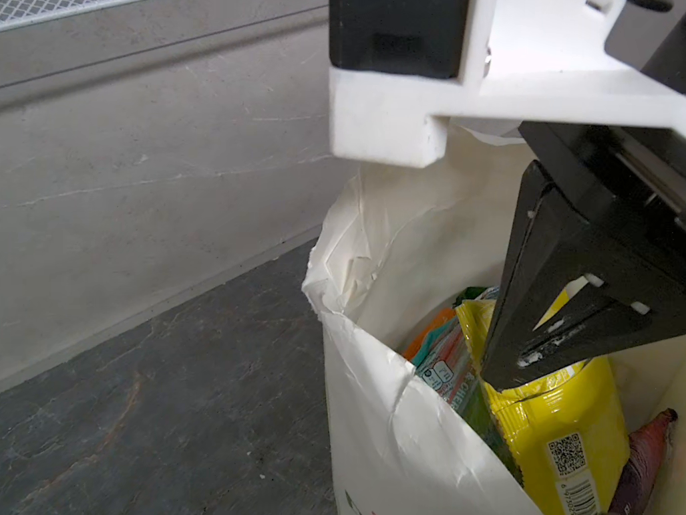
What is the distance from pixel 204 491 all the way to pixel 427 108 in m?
0.358

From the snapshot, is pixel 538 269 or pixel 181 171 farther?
pixel 181 171

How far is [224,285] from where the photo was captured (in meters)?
0.527

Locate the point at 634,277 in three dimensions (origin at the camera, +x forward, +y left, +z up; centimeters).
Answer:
(12.2, -8.7, -0.6)

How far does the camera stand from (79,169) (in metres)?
0.434

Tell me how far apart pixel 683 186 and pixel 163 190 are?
46.1 centimetres

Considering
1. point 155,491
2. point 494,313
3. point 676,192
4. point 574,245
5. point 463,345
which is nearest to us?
point 676,192

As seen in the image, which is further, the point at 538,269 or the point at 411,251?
the point at 411,251

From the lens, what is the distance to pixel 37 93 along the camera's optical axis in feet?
1.291

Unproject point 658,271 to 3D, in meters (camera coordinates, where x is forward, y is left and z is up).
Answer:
(0.117, -0.090, -0.004)

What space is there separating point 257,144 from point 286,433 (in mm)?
283

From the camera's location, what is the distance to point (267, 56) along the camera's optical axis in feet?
1.536

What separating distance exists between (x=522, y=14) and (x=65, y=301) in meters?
0.498

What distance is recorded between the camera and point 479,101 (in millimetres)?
109

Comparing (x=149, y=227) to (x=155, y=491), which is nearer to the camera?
(x=155, y=491)

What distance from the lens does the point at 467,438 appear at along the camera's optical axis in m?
0.120

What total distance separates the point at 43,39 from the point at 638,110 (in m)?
0.418

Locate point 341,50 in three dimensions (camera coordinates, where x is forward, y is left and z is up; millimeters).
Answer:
(114, -1, 47)

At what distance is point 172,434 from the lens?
1.342 ft

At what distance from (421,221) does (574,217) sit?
0.507 ft

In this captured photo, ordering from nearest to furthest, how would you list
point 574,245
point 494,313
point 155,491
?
point 574,245 → point 494,313 → point 155,491

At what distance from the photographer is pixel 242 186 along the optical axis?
525mm

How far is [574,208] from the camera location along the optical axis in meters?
0.121
